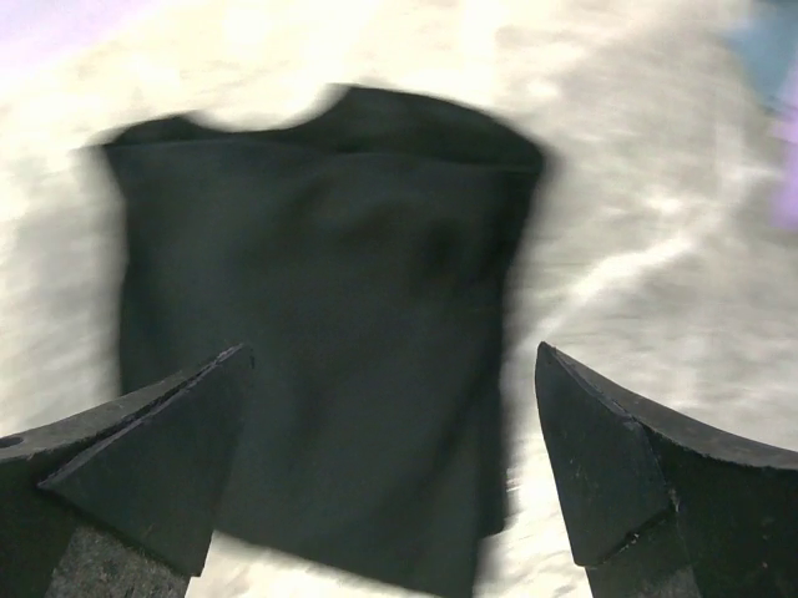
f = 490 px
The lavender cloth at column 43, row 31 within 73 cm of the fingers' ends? yes
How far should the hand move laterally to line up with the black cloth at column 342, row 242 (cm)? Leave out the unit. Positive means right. -3.3
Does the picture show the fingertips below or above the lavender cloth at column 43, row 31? below
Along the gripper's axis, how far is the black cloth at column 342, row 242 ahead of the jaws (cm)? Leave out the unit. 11.6
